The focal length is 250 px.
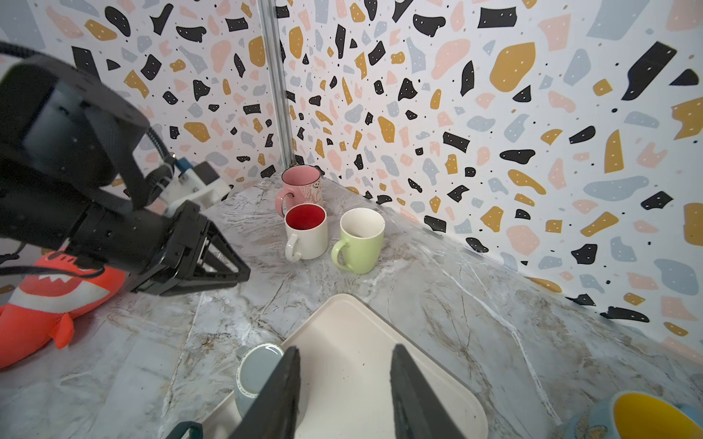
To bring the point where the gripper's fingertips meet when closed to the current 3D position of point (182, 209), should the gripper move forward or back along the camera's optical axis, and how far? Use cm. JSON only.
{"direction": "forward", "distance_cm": 14.1}

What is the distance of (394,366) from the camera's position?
0.09 m

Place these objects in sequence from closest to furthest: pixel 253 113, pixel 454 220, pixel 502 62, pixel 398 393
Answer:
1. pixel 398 393
2. pixel 502 62
3. pixel 454 220
4. pixel 253 113

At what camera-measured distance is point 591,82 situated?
0.34 meters

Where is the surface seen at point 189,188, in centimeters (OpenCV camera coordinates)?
(-18.1, -3.2, 28.3)

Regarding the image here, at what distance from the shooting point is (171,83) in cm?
55.5

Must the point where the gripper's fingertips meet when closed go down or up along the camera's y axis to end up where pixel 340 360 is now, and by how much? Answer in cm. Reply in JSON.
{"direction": "down", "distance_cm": 14.8}

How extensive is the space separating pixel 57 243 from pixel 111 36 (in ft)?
1.59

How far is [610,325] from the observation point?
422 millimetres

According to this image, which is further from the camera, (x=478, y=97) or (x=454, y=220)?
(x=454, y=220)

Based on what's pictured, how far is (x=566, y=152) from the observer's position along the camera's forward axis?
0.39 metres

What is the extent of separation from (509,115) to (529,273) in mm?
301

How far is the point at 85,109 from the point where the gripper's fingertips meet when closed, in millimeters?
227

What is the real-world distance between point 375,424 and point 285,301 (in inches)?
8.78

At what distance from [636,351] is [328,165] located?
727mm

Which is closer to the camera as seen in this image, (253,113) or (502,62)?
(502,62)

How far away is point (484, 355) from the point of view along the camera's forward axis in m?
0.38

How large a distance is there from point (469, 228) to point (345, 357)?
0.38 metres

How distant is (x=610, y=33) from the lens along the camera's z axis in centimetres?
31.3

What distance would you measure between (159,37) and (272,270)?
19.99 inches

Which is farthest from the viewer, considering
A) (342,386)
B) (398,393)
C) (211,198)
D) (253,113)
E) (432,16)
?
(253,113)

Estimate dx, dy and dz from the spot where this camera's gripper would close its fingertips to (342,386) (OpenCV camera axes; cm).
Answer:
(-0.6, 16.8, 24.9)

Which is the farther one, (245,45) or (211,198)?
(245,45)

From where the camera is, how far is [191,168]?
0.29 metres

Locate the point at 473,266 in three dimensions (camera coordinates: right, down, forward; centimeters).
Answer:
(26.4, 9.3, 51.1)

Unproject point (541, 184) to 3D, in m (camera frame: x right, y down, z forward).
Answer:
(0.341, -0.054, 0.430)

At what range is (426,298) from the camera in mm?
452
